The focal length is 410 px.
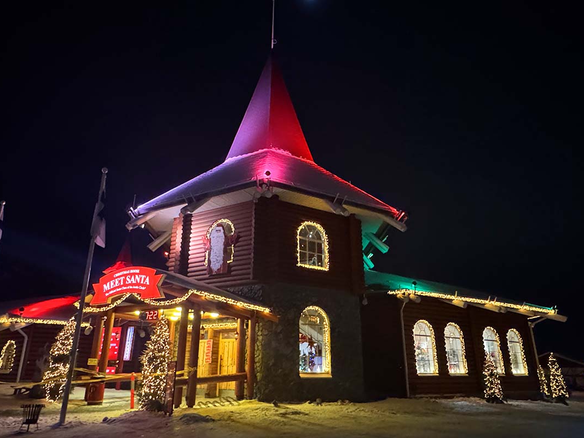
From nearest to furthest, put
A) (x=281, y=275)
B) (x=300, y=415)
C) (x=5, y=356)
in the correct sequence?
(x=300, y=415), (x=281, y=275), (x=5, y=356)

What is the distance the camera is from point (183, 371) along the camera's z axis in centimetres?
1112

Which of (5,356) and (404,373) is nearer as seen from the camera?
(404,373)

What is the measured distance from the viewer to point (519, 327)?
2124 centimetres

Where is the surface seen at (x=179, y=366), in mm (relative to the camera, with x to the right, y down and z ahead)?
(-3058, 3994, 11133)

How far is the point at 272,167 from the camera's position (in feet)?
52.7

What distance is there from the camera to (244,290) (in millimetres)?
14641

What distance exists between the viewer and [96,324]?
13828 millimetres

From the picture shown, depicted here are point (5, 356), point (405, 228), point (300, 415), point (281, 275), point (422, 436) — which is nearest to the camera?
point (422, 436)

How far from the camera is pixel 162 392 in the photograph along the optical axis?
1037 cm

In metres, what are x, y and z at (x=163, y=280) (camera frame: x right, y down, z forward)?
(-3.47, 1.66, 11.06)

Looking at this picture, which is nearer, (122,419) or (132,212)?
(122,419)

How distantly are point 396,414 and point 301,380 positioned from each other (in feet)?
10.4

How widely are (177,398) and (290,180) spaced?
26.6 ft

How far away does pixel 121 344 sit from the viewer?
17.8 m

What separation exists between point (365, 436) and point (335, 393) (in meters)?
6.14

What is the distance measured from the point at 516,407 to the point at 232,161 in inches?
584

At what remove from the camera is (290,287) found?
14.7 metres

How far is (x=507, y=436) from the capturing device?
29.3 feet

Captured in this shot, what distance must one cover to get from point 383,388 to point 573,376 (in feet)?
90.5

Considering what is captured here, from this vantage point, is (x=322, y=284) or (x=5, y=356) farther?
(x=5, y=356)

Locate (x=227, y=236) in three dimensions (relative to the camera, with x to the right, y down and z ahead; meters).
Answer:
(-2.43, 0.65, 15.56)

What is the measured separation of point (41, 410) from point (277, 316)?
7303mm
